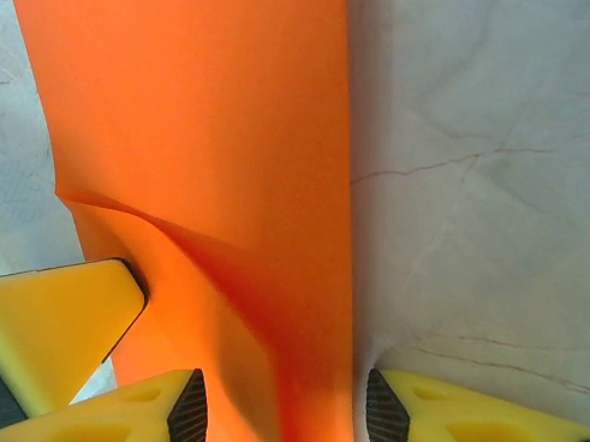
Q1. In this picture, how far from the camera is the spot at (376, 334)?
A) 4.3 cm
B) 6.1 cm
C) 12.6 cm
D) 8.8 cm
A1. D) 8.8 cm

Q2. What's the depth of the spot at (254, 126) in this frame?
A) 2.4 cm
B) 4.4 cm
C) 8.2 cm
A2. C) 8.2 cm

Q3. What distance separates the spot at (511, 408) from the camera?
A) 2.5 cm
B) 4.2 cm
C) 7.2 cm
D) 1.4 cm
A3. C) 7.2 cm

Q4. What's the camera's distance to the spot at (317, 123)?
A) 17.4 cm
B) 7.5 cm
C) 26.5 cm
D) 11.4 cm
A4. B) 7.5 cm

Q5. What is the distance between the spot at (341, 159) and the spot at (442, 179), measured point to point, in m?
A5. 0.016 m

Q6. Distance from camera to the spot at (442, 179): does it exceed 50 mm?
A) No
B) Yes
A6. B) Yes

